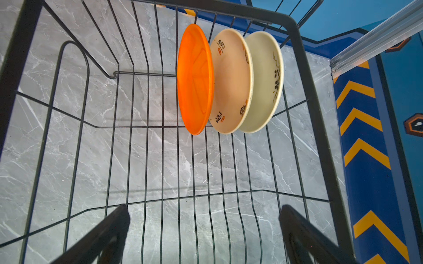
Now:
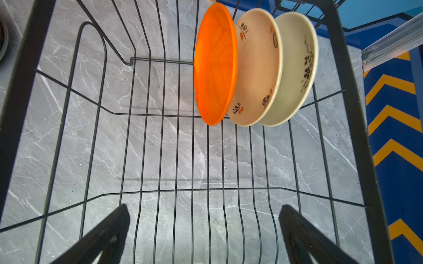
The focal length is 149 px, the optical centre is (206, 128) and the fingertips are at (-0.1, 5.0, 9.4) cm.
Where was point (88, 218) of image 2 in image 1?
[72, 235]
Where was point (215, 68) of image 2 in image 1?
[198, 79]
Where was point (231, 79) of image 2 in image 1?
[208, 92]
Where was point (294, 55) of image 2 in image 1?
[265, 68]
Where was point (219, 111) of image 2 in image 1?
[201, 120]
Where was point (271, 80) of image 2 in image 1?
[246, 92]
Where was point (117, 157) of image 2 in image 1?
[102, 171]
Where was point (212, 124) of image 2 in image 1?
[195, 133]
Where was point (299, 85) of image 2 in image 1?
[271, 95]
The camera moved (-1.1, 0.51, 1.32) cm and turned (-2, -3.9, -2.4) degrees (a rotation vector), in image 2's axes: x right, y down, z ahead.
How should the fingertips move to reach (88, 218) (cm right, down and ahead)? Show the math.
Same point in image 1: (72, 235)
Lens distortion: small
With the camera's turn undone = (72, 235) rotated by (2, 3.9, 2.4) degrees = (88, 217)
Shift in y = 217 − 218 = -1 px, too small to triangulate
Depth by eye ≈ 23.0 cm
Right of the camera ≈ -18.3 cm
Down from the camera ≈ 13.2 cm
From the fingertips = (right, down, depth) − fingertips = (-18.3, 13.2, 23.0) − (-0.1, 5.0, 9.4) = (-18.2, 8.2, 13.6) cm
If I closed now, would that point be between the fingertips? no
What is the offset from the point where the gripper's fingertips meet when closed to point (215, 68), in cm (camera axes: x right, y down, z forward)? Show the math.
Same point in image 1: (198, 79)
Lens distortion: small
With the camera's turn undone = (198, 79) rotated by (2, 3.9, 2.4) degrees = (210, 73)
Shift in x = 210 − 215 = -5 px, too small to triangulate
Depth by eye ≈ 22.5 cm
Right of the camera ≈ 1.4 cm
Down from the camera ≈ -8.5 cm
From the fingertips = (right, down, depth) − fingertips = (1.4, -8.5, 22.5) − (-0.1, 5.0, 9.4) = (1.5, -13.5, 13.1) cm
If I closed now, would that point be between the fingertips? no
